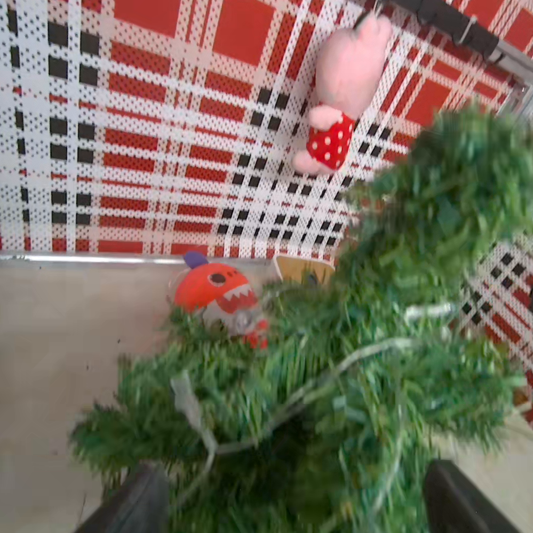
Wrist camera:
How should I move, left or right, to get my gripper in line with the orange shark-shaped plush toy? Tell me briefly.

Left, no doubt.

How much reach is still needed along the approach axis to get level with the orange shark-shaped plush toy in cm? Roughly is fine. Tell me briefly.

About 34 cm.

